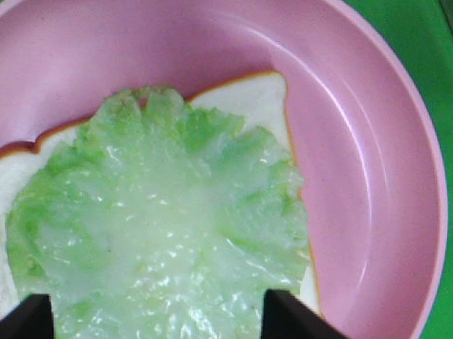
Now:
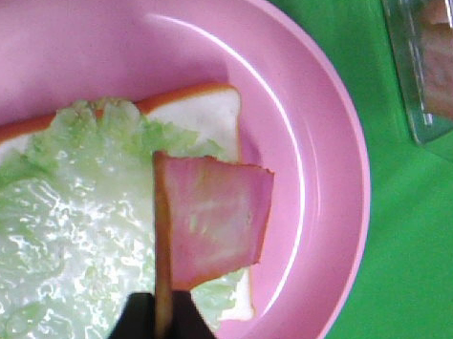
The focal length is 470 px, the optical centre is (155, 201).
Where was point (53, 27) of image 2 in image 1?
[99, 28]
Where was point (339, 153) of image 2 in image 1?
[404, 136]
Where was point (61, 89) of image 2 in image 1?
[109, 89]
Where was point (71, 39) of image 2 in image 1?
[116, 40]
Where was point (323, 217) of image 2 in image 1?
[395, 212]
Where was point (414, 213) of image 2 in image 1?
out of view
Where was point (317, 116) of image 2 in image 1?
[374, 98]
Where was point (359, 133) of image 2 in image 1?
[424, 110]
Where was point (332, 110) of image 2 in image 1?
[389, 89]
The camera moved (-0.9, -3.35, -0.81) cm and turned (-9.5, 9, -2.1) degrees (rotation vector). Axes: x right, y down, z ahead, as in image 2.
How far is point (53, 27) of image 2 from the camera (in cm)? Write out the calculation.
Same point in image 1: (99, 28)
Lens distortion: small
With the camera's turn undone = (99, 28) rotated by (9.5, -9, 2.1) degrees = (23, -79)
Shift in y = -79 - 27 = -106 px
Pixels from centre = -79 - 201 = -280 px
Depth = (focal length * move down - pixels from centre * move ahead) / shift = (470 * (-3.35) - (-280) * (-0.81)) / (-106) = (-1574.5 - 226.8) / (-106) = -1801.3 / (-106) = 17.0 cm
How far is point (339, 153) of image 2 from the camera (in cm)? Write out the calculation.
Same point in image 1: (404, 136)
Lens distortion: small
With the camera's turn undone = (404, 136) rotated by (9.5, -9, 2.1) degrees = (326, 69)
Shift in y = 69 - 153 = -84 px
Pixels from centre = 69 - 201 = -132 px
Depth = (focal length * move down - pixels from centre * move ahead) / shift = (470 * (-3.35) - (-132) * (-0.81)) / (-84) = (-1574.5 - 106.92) / (-84) = -1681.42 / (-84) = 20.0 cm
